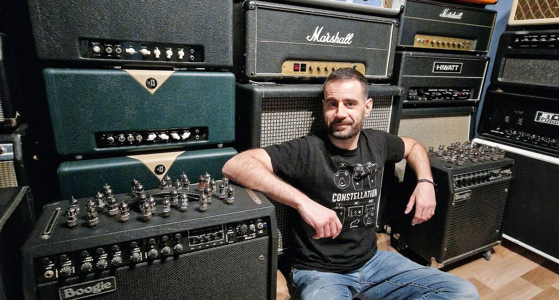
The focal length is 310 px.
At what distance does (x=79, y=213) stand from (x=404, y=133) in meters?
1.55

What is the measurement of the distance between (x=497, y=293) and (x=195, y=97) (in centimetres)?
166

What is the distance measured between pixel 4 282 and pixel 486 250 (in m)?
2.12

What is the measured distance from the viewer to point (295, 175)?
1234 millimetres

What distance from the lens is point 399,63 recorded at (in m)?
1.61

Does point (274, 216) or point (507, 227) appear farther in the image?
point (507, 227)

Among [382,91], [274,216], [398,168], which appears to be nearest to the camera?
[274,216]

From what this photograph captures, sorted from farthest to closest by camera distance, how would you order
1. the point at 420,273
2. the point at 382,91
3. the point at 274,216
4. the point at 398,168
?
1. the point at 398,168
2. the point at 382,91
3. the point at 420,273
4. the point at 274,216

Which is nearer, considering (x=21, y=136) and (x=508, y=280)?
(x=21, y=136)

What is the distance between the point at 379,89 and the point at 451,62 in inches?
23.4

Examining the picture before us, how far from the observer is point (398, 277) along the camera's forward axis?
4.08 feet

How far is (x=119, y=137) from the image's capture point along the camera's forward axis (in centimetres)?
107

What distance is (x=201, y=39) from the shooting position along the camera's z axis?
109 cm

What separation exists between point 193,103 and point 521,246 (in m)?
2.07

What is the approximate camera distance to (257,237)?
980 millimetres

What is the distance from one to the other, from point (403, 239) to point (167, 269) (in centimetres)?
133

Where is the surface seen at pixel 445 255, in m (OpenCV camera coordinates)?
(0.83, 0.53, 1.56)

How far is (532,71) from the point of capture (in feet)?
5.69

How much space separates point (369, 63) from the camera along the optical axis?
1.49 metres

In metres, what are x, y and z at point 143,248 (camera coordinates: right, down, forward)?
(-0.37, 0.27, 0.85)

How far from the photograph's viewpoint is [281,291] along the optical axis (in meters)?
1.45

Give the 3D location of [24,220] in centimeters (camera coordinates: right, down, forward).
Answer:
(-78, 22, 95)

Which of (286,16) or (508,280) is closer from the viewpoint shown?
(286,16)
